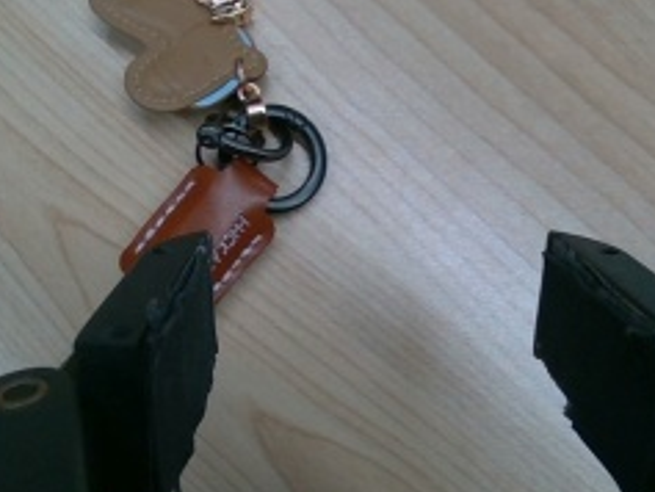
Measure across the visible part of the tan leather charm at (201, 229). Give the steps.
True size ≈ 2.6 cm
Edges: (166, 199), (246, 267)
Size in pixels = √((246 − 166)² + (267 − 199)²) = 105 px
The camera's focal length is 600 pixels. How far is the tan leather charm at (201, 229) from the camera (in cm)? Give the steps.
Distance from the camera = focal length × true size ÷ size in pixels = 600 × 2.6 ÷ 105 = 14.9 cm
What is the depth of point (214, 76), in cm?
15.2
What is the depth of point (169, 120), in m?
0.158
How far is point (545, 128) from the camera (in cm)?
16.0
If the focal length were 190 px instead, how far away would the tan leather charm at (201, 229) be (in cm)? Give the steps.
Distance from the camera = focal length × true size ÷ size in pixels = 190 × 2.6 ÷ 105 = 4.7 cm
